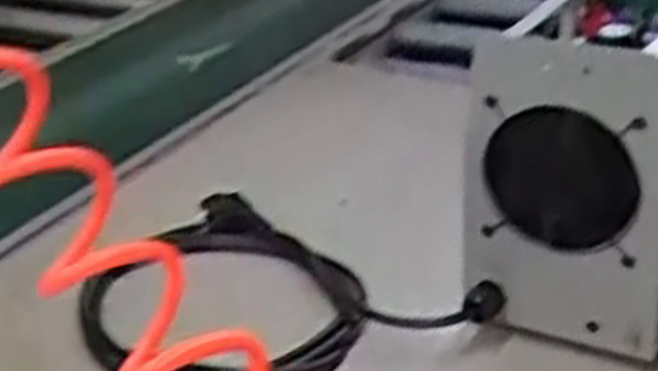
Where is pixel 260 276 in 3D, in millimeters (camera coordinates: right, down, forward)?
(-59, 79, 1006)

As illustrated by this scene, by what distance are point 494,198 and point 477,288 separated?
0.313 feet

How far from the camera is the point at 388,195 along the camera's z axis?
2.877 ft

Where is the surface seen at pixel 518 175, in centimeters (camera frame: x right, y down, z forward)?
(13.0, -0.6, 81.6)

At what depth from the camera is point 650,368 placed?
853 millimetres

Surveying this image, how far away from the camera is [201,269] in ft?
3.35

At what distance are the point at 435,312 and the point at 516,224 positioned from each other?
118mm

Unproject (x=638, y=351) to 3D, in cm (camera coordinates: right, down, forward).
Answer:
(22.0, 11.8, 85.2)

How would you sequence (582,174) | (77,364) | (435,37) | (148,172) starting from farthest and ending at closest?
(435,37), (148,172), (77,364), (582,174)

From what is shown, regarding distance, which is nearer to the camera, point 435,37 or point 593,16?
point 593,16

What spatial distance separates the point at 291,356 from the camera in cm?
86.3

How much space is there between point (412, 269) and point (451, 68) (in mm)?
730

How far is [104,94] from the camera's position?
131.5 cm

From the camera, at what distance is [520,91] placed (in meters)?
0.82

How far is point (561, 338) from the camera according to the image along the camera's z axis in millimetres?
883

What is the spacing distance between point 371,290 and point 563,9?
25.3 centimetres

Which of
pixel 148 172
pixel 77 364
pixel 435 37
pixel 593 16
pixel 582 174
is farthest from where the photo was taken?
pixel 435 37

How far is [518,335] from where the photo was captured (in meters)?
0.89

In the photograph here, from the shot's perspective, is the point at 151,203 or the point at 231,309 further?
the point at 151,203

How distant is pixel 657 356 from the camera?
853 mm

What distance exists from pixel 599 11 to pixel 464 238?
209 mm

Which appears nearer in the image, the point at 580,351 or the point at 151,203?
the point at 580,351

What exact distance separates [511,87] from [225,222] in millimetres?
317
